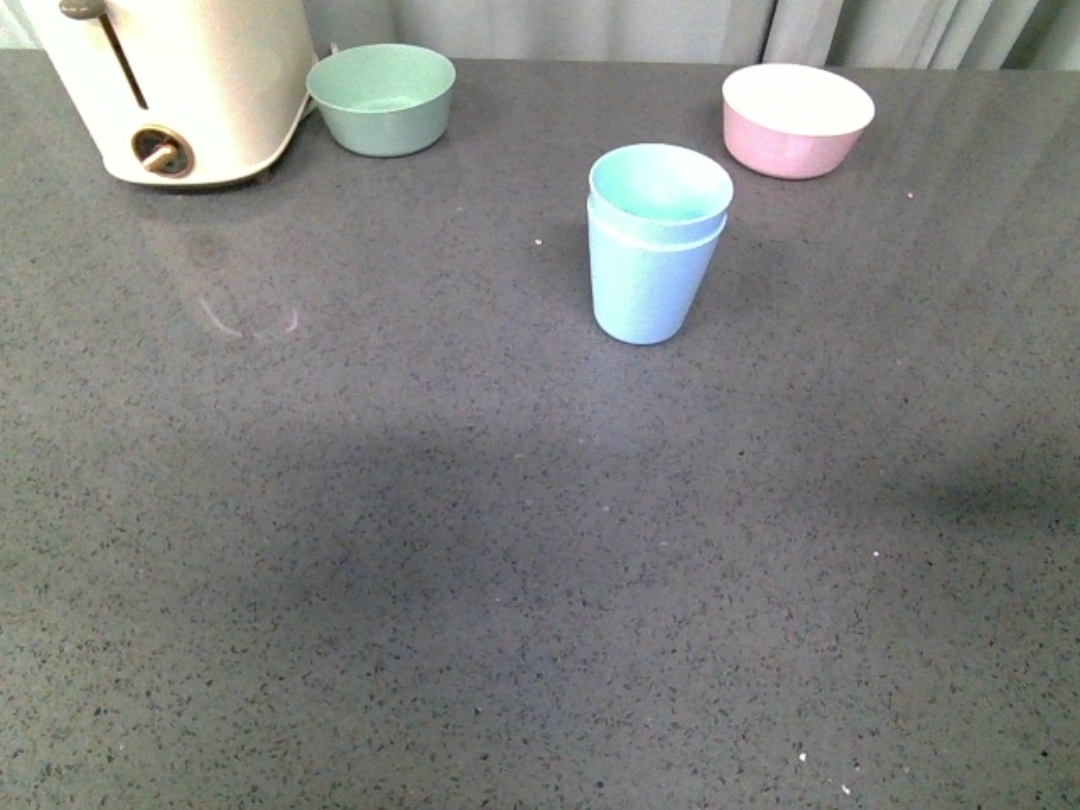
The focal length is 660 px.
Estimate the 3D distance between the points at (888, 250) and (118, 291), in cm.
54.5
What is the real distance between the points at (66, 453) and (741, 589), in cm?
36.6
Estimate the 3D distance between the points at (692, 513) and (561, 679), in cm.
11.0
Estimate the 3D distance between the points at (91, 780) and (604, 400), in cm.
29.3
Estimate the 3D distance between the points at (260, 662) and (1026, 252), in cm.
57.5
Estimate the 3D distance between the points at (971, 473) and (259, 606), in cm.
37.9
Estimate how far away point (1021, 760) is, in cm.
27.5
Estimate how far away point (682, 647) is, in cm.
30.1
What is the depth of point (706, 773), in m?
0.268
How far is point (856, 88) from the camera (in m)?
0.619
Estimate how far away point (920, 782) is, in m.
0.269
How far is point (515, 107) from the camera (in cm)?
61.5
